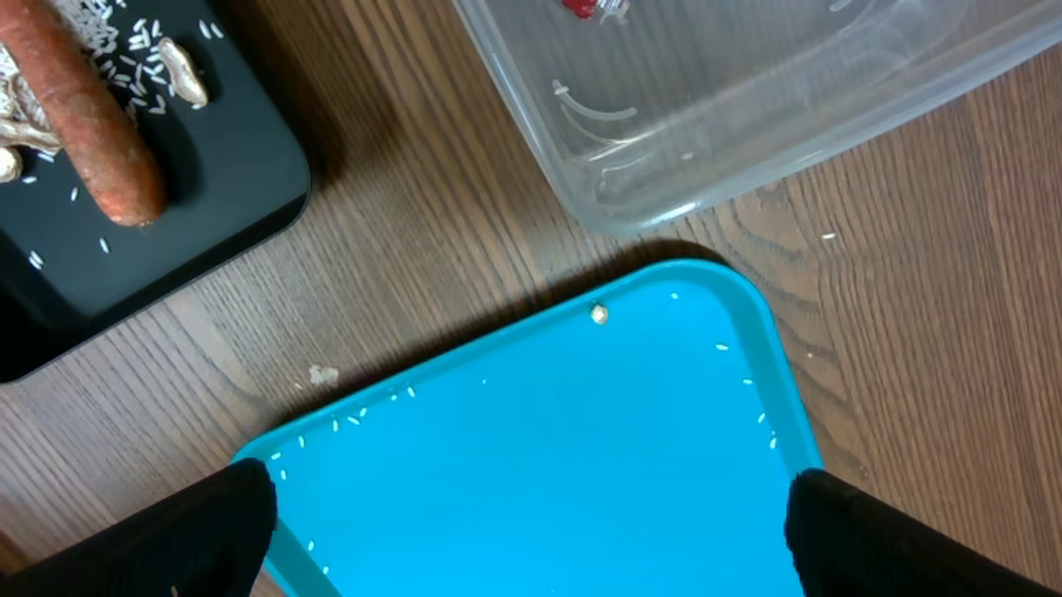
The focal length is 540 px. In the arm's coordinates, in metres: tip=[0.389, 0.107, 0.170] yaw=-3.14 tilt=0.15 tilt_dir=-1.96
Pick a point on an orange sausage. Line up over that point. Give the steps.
Orange sausage: pixel (116, 165)
Going straight down, the gripper lands at: (513, 255)
Offset right in the picture: about -0.161 m
Offset up in the picture: about 0.044 m
Picture right, in the arm's axes = (cos(yaw), sin(yaw)) = (cos(-3.14), sin(-3.14)) = (-1.000, -0.002)
Picture up, in the arm's axes = (-sin(yaw), cos(yaw)) = (0.002, -1.000)
Move = offset right * picture right + offset up * picture up = -0.161 * (-1.000, -0.002) + 0.044 * (0.002, -1.000) = (0.161, -0.044) m
New position = tip + move = (0.389, 0.107) + (0.161, -0.044) = (0.550, 0.063) m
Distance to move = sqrt(0.161^2 + (-0.044)^2) = 0.167 m
Lined up to begin with (within 0.02 m)? 0.167 >= 0.02, so no
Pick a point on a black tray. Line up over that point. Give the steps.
Black tray: pixel (226, 150)
Going straight down, the gripper lands at: (513, 255)
Offset right in the picture: about -0.128 m
Offset up in the picture: about 0.049 m
Picture right, in the arm's axes = (cos(yaw), sin(yaw)) = (cos(-3.14), sin(-3.14)) = (-1.000, -0.002)
Picture up, in the arm's axes = (-sin(yaw), cos(yaw)) = (0.002, -1.000)
Move = offset right * picture right + offset up * picture up = -0.128 * (-1.000, -0.002) + 0.049 * (0.002, -1.000) = (0.128, -0.049) m
New position = tip + move = (0.389, 0.107) + (0.128, -0.049) = (0.517, 0.058) m
Distance to move = sqrt(0.128^2 + (-0.049)^2) = 0.137 m
Lined up to begin with (within 0.02 m)? 0.137 >= 0.02, so no
